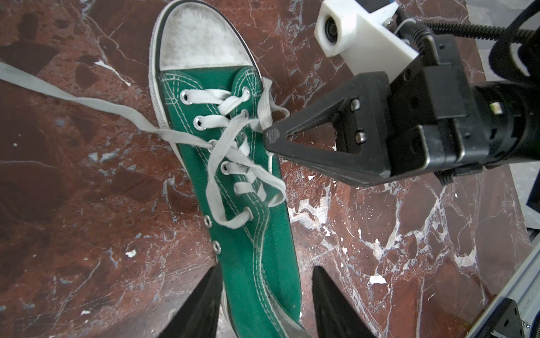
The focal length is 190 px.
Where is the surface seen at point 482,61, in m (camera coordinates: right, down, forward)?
(0.420, -0.199, 0.390)

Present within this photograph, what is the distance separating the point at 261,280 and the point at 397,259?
0.692 feet

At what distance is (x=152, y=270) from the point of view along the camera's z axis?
15.1cm

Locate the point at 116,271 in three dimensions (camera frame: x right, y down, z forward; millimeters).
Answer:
(-114, 71, 143)

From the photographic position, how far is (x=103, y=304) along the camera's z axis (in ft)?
0.46

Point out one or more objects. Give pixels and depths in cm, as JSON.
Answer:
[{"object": "eyelets", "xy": [197, 123], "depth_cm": 13.6}]

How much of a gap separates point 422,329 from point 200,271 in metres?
0.30

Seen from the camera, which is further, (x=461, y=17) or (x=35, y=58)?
(x=461, y=17)

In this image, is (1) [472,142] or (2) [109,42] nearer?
(1) [472,142]

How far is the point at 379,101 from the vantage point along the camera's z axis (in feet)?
0.41

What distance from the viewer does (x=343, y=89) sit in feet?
0.43

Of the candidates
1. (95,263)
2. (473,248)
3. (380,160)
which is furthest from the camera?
(473,248)

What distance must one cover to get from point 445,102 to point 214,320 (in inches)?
5.62

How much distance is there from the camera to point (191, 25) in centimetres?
13.6

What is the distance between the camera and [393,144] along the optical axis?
114 mm

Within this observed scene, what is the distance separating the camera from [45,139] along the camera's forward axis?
0.13 metres

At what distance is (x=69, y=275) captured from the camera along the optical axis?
0.13 meters

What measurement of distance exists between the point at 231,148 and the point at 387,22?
14.9cm
